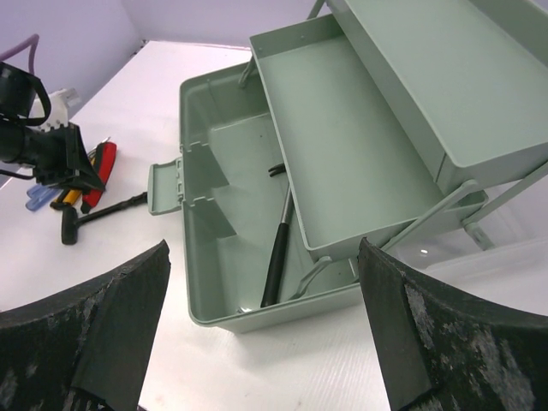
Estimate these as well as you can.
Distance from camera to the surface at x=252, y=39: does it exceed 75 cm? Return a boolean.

False

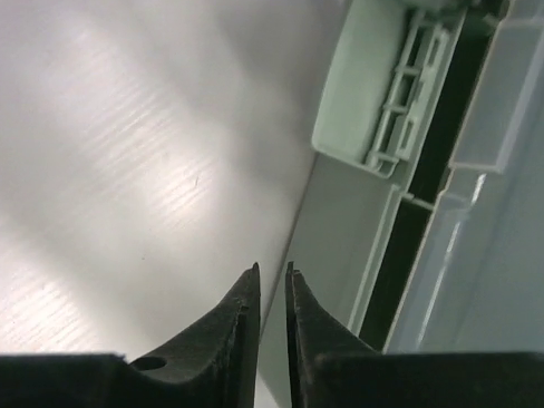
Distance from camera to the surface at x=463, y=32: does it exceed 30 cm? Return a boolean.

False

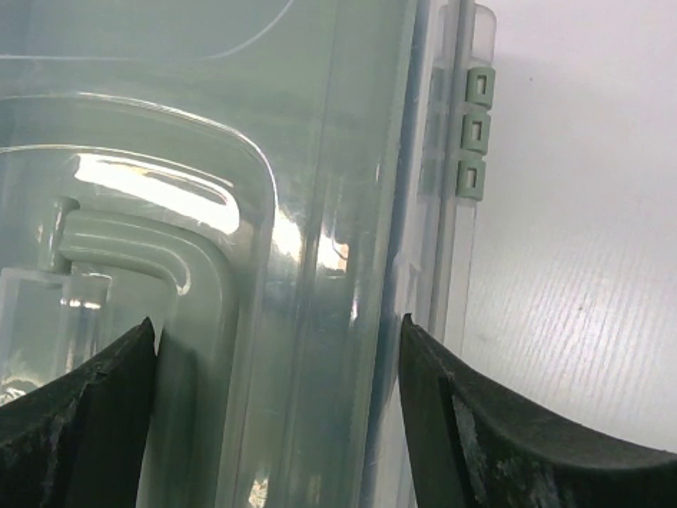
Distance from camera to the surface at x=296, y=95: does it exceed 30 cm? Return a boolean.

False

